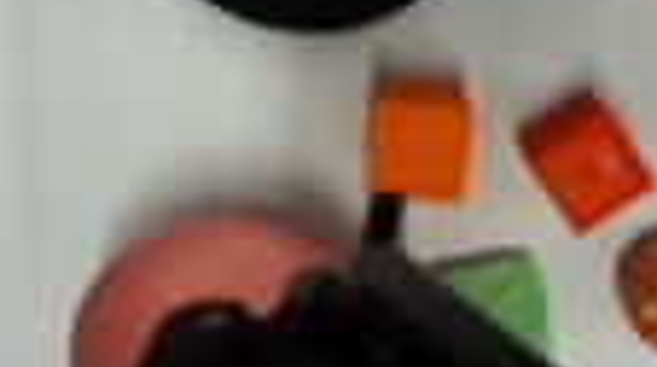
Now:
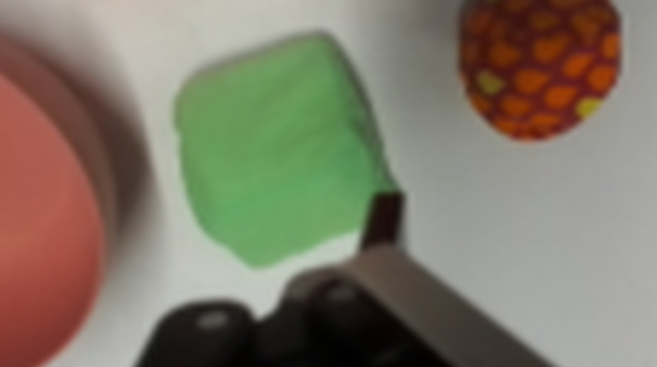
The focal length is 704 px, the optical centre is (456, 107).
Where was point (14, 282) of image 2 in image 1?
out of view
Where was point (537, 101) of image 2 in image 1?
out of view
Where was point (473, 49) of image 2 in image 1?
[645, 288]
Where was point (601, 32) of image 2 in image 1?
out of view
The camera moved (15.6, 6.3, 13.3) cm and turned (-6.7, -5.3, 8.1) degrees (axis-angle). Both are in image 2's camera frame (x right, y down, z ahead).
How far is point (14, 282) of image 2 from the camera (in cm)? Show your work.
In image 1: out of view, so can't triangulate
Estimated depth ≈ 34.1 cm
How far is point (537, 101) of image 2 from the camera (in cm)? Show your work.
In image 1: out of view, so can't triangulate
Estimated depth ≈ 27.6 cm
